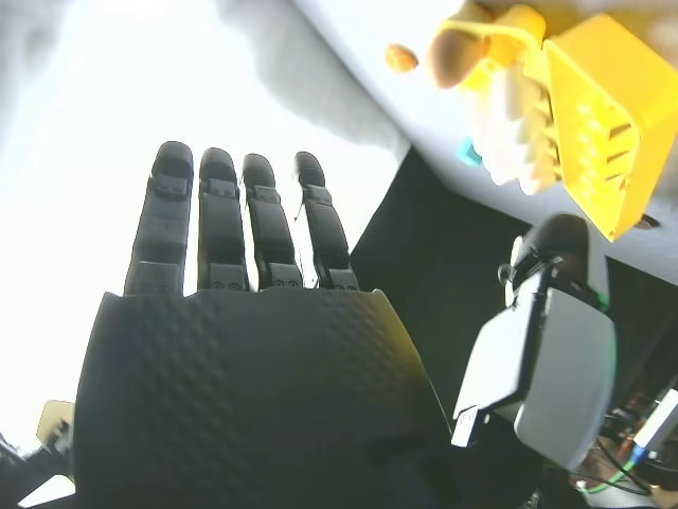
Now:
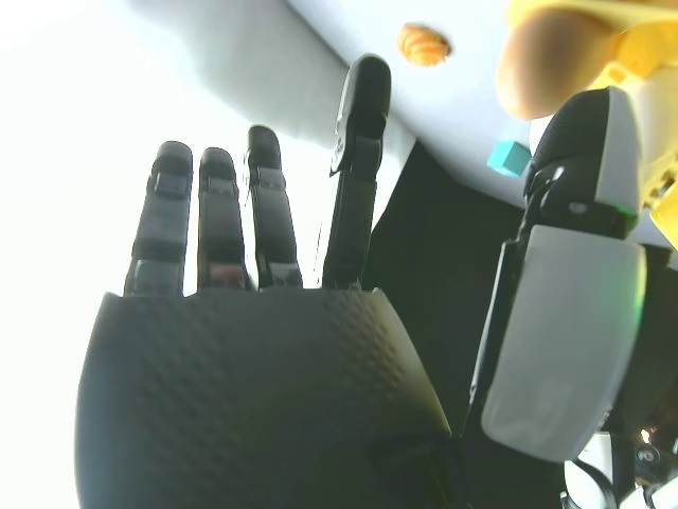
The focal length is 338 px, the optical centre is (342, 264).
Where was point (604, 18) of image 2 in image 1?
[471, 33]
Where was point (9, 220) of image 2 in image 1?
[124, 145]
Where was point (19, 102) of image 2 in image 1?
[147, 71]
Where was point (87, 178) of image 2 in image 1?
[174, 127]
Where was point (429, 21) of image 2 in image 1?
[402, 43]
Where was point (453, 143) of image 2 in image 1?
[435, 144]
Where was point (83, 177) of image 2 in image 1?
[172, 126]
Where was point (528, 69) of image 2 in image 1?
[437, 59]
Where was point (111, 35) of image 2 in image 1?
[205, 39]
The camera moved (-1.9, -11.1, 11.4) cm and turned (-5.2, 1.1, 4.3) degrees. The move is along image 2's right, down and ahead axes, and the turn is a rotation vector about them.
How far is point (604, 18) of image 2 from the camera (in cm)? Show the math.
Same point in image 1: (471, 33)
Lens distortion: too large to triangulate
Estimated depth: about 12.1 cm
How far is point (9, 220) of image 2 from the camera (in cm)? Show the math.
Same point in image 1: (124, 145)
Lens distortion: too large to triangulate
Estimated depth: about 22.4 cm
